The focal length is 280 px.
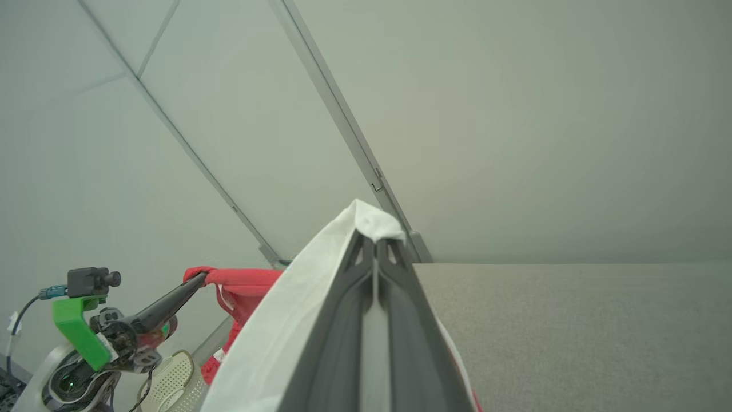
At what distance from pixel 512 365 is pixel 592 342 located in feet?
0.300

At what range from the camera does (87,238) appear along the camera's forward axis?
0.799 meters

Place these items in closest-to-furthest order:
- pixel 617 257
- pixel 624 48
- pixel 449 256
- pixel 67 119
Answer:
pixel 624 48, pixel 617 257, pixel 449 256, pixel 67 119

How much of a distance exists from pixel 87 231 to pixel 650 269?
1.262 metres

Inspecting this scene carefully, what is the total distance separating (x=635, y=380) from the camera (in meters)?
0.264

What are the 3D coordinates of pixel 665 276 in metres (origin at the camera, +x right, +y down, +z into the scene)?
(0.364, 0.086, 0.329)

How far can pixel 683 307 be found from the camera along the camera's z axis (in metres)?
0.293

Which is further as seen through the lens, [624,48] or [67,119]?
[67,119]

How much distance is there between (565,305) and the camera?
35.5 centimetres

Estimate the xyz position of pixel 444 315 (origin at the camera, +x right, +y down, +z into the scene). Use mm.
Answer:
(117, 164, 422)

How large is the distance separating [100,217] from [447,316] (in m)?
1.006

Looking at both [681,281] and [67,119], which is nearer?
[681,281]

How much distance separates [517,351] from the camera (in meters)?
0.337

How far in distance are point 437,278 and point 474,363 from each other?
6.12 inches

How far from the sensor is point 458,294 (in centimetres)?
44.1

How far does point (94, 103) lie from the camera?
80.1 cm

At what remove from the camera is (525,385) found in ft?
1.001

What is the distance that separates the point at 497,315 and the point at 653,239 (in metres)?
0.262

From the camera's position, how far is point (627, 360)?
281 millimetres

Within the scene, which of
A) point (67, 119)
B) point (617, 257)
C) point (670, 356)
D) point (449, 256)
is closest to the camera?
point (670, 356)

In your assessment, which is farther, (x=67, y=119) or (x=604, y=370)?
(x=67, y=119)

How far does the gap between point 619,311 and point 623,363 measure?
0.064 metres

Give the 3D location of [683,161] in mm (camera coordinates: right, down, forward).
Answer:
(402, -56, 339)
